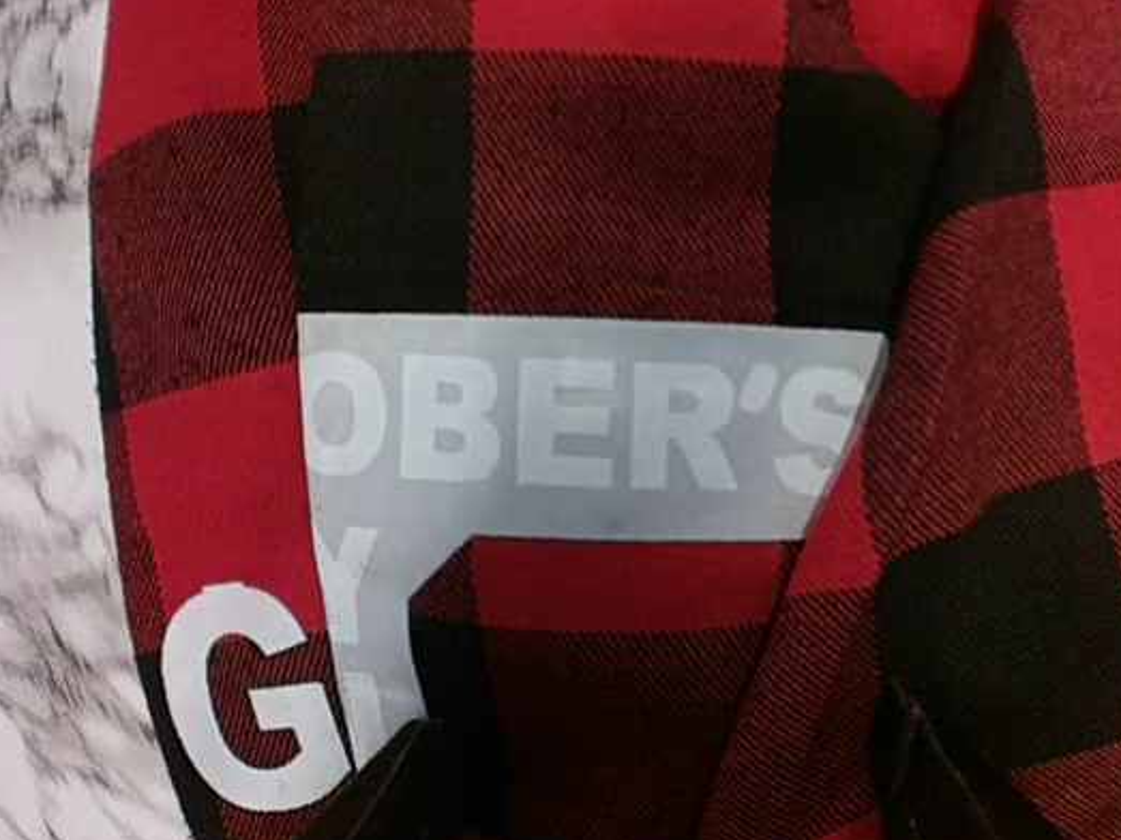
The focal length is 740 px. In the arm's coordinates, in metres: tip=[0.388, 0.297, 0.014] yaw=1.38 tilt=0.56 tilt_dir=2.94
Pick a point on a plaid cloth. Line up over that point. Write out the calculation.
Plaid cloth: at (1023, 127)
Going straight down, the gripper lands at: (659, 758)
Gap right in the image: about 0.055 m
Gap up in the image: about 0.089 m
Image right, in the arm's axes = (cos(yaw), sin(yaw)) = (cos(1.38), sin(1.38)) = (0.190, 0.982)
Image up, in the arm's axes = (-sin(yaw), cos(yaw)) = (-0.982, 0.190)
Move = gap right * image right + gap up * image up = 0.055 * (0.190, 0.982) + 0.089 * (-0.982, 0.190) = (-0.077, 0.071) m
Target = tip + move = (0.388, 0.297) + (-0.077, 0.071) = (0.311, 0.368) m
Distance to move = sqrt((-0.077)^2 + 0.071^2) = 0.105 m
Lined up before moving (within 0.02 m)? 0.105 >= 0.02, so no
